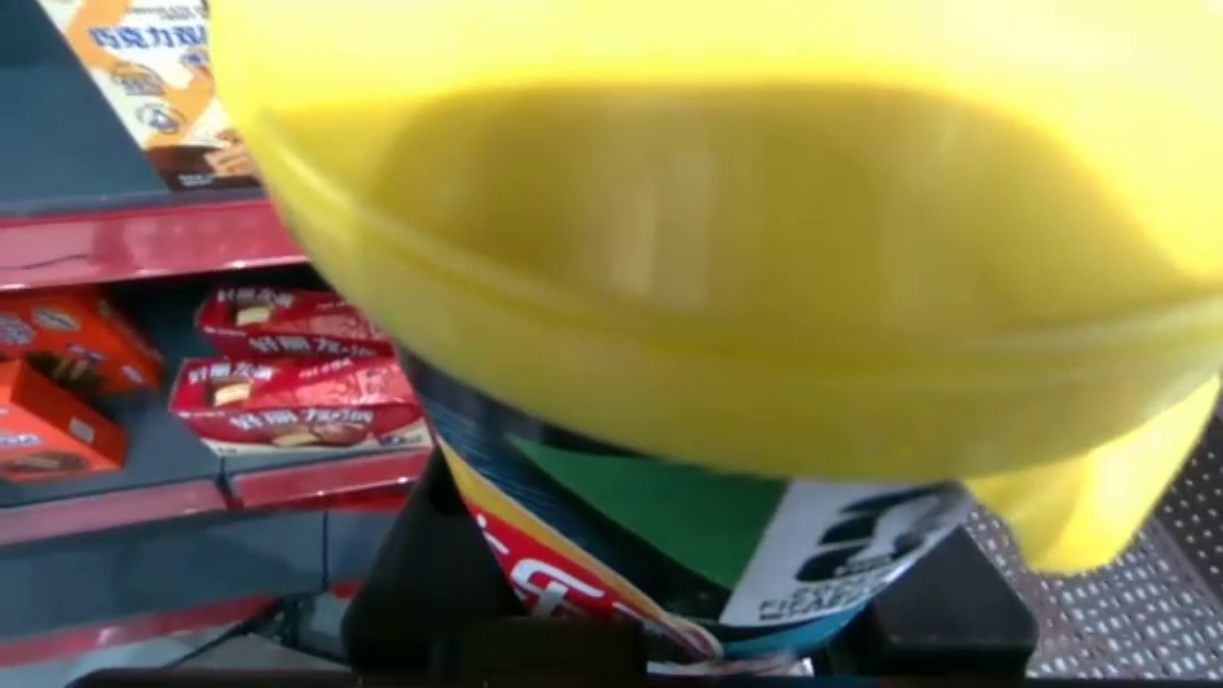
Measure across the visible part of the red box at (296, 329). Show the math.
Physical span ≈ 6.5 cm
Endpoints: (296, 291), (296, 356)
Apparent span = 356 − 291 = 65 px
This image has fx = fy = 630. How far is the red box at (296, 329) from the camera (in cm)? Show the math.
Depth = focal length × physical span ÷ apparent span = 630 × 6.5 ÷ 65 = 63.0 cm
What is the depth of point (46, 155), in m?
0.368
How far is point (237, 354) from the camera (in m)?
0.626
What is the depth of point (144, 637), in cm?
96.7
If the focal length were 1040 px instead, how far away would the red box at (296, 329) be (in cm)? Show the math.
Depth = focal length × physical span ÷ apparent span = 1040 × 6.5 ÷ 65 = 104.0 cm
